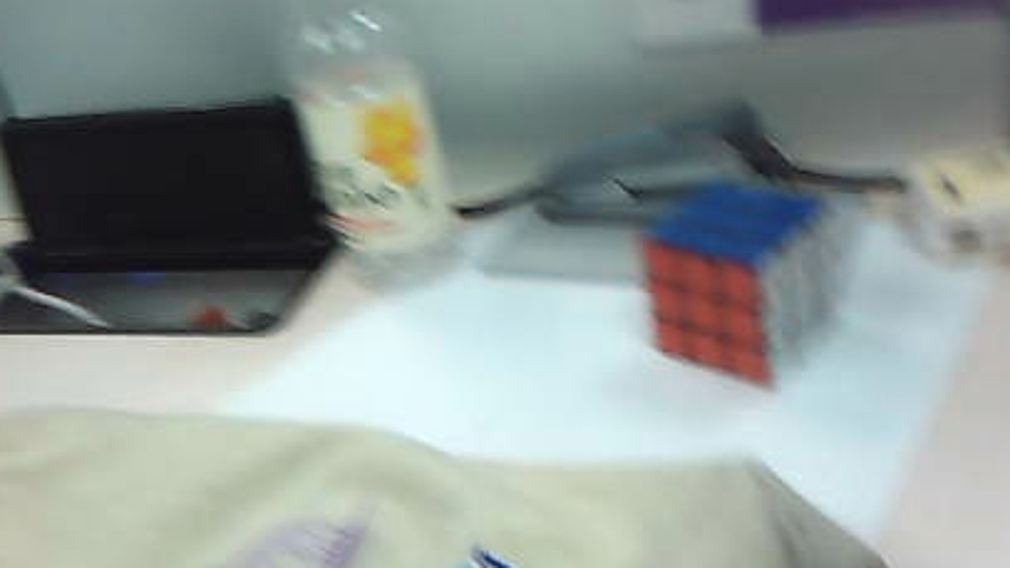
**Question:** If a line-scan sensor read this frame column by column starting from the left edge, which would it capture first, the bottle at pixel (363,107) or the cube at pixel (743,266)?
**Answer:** The bottle.

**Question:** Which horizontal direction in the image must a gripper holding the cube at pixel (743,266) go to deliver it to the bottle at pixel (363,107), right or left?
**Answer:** Left.

